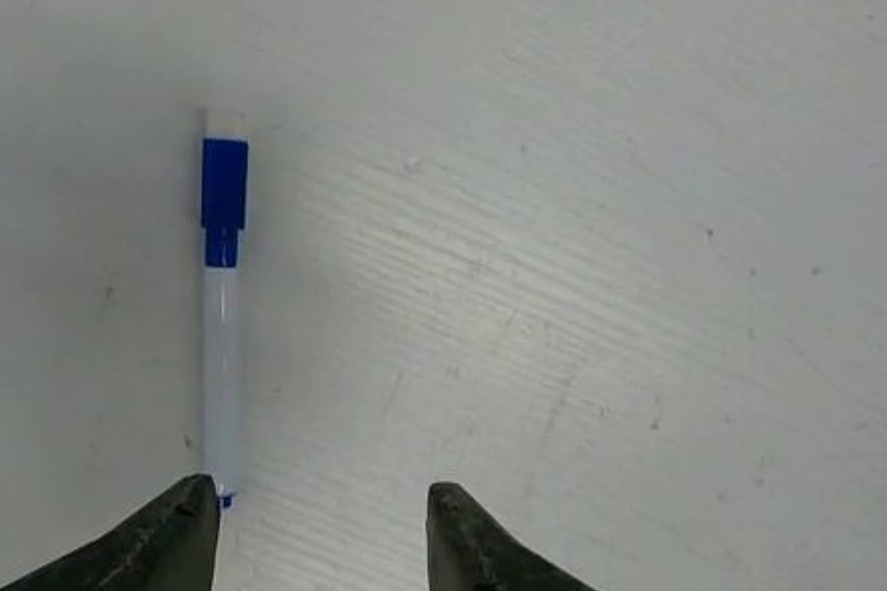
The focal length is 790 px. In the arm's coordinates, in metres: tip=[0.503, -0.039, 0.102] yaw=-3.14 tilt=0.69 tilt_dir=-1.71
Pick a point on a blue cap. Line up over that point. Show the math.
Blue cap: at (226, 158)
Where the gripper would land: (297, 409)
Gap right in the image ≈ -0.018 m
Gap up in the image ≈ 0.070 m
Image right, in the arm's axes = (cos(yaw), sin(yaw)) = (cos(-3.14), sin(-3.14)) = (-1.000, -0.002)
Image up, in the arm's axes = (-sin(yaw), cos(yaw)) = (0.002, -1.000)
Move = gap right × image right + gap up × image up = -0.018 × (-1.000, -0.002) + 0.070 × (0.002, -1.000) = (0.018, -0.070) m
New position = tip + move = (0.503, -0.039) + (0.018, -0.070) = (0.521, -0.109) m
Distance to move = √(0.018² + (-0.070)²) = 0.072 m
Lined up already (within 0.02 m)? 0.072 ≥ 0.02, so no
